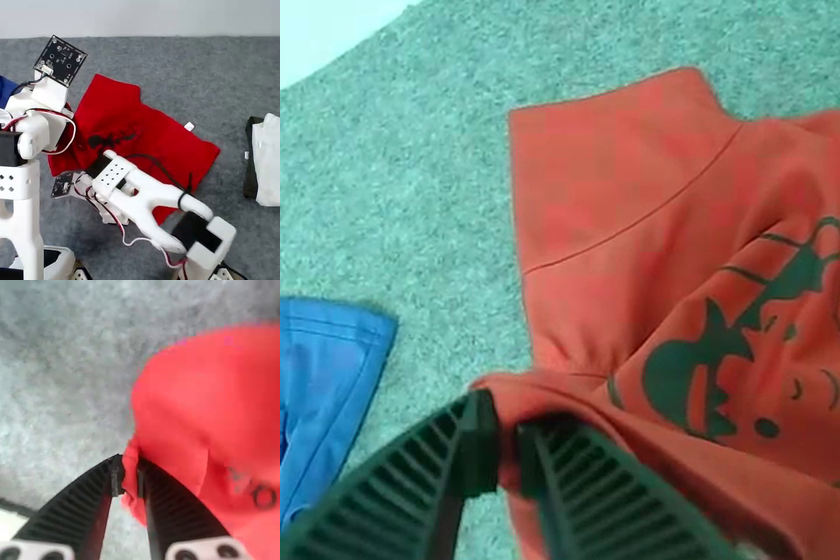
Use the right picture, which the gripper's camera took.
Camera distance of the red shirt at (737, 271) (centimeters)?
around 29.2 centimeters
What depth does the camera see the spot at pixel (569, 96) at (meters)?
around 0.370 meters
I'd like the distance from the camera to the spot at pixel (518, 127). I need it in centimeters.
around 37.0 centimeters
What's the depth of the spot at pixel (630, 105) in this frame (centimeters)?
around 35.1 centimeters
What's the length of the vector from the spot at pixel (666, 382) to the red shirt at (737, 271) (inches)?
around 2.5 inches
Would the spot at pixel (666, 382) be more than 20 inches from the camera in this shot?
no
